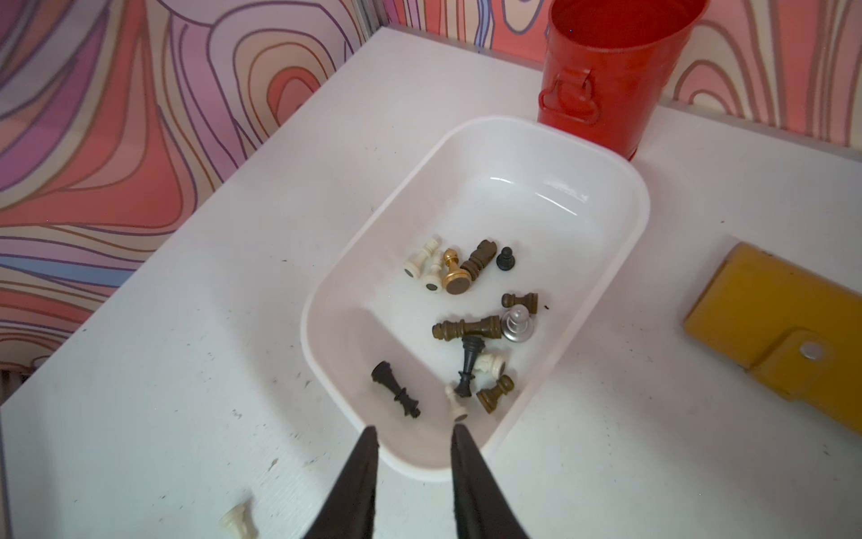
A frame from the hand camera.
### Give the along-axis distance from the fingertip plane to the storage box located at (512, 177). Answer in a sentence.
Ignoring sideways offset, the storage box located at (512, 177) is ahead of the fingertips along the gripper's pointing direction by 243mm.

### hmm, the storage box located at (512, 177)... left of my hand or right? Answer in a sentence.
Aligning the TCP with the storage box located at (512, 177) requires a shift to the right.

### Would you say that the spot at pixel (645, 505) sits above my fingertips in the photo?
No.

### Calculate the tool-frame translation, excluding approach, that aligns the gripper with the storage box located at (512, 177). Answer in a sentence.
The in-plane displacement from the gripper axis to the storage box located at (512, 177) amounts to 93mm to the right and 29mm up.

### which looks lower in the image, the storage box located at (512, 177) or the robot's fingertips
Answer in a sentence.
The robot's fingertips are lower in the image.

